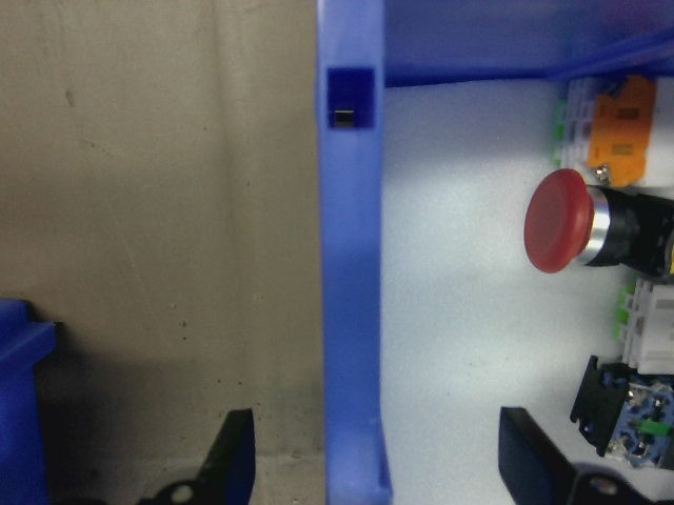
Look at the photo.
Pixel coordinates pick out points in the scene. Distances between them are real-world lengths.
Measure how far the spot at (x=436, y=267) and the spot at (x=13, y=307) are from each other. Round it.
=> 7 in.
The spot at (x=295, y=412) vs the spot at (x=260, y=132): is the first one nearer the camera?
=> No.
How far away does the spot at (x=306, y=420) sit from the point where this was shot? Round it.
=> 9 in.
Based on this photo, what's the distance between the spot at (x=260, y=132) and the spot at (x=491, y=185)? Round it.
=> 4 in.
